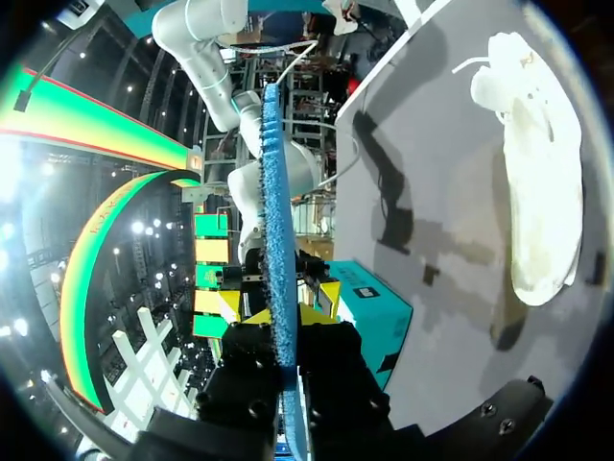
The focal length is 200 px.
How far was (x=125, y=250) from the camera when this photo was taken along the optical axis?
3.78 m

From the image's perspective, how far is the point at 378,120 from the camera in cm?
49.1

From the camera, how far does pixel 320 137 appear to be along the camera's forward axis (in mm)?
2259

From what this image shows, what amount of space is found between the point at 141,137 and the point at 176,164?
171.3 centimetres

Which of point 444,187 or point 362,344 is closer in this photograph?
point 444,187

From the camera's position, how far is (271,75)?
83.05 inches

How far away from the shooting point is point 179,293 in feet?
20.33

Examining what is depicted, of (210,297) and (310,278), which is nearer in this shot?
(310,278)

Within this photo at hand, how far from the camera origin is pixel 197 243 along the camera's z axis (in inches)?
258.03

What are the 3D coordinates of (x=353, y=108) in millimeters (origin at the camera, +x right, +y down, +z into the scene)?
(210, -463, 662)

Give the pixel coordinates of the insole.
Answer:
(272, 182)

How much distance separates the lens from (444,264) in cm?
28.3

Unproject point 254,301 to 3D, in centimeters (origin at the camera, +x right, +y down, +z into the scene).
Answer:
(-5.5, 9.1, 24.0)

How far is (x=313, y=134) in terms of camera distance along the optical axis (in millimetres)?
2243

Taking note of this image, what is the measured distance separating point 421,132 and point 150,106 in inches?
251.94

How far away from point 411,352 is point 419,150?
0.43 m

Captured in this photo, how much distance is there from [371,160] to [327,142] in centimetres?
200.9
